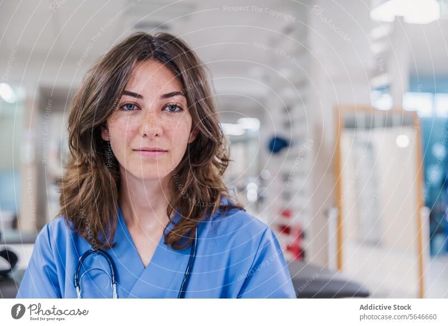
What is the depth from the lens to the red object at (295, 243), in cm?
149.4
